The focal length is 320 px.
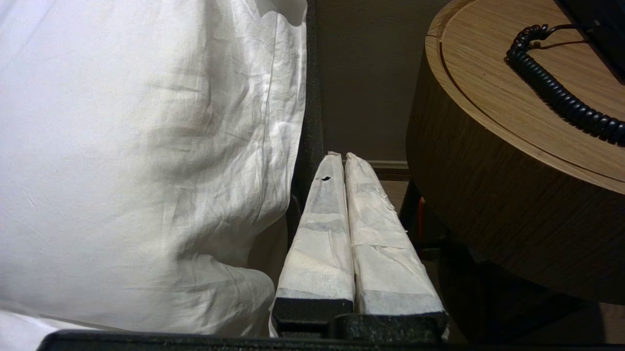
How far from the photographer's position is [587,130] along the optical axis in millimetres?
273

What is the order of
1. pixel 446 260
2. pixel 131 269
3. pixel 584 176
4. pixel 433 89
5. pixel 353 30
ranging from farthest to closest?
pixel 446 260 → pixel 353 30 → pixel 433 89 → pixel 584 176 → pixel 131 269

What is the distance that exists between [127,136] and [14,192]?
0.067 metres

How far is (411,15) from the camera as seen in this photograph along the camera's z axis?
593 millimetres

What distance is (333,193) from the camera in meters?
0.112

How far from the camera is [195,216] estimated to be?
21.1 cm

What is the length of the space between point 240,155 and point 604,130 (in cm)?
29.8

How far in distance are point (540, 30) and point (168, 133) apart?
381 millimetres

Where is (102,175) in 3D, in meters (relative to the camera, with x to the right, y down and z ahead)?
(-0.128, -0.004, 0.189)

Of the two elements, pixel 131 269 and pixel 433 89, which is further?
pixel 433 89

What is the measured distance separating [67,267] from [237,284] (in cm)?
10.6

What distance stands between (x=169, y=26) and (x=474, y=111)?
261 mm

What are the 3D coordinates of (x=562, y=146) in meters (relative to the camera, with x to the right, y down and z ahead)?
(0.201, -0.028, 0.264)

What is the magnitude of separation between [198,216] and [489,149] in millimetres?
244

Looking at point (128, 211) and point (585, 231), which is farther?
point (585, 231)

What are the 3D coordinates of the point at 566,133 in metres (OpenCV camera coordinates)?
(0.212, -0.041, 0.273)

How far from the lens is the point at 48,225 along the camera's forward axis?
18.0 centimetres

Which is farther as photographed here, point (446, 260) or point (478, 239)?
point (446, 260)

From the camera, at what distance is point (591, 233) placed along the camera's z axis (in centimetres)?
26.2

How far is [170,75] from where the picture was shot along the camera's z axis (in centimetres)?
22.4

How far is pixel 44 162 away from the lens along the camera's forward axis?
18.7 cm

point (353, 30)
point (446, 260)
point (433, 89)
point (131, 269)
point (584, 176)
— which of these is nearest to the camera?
point (131, 269)

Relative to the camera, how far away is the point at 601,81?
31.2 cm
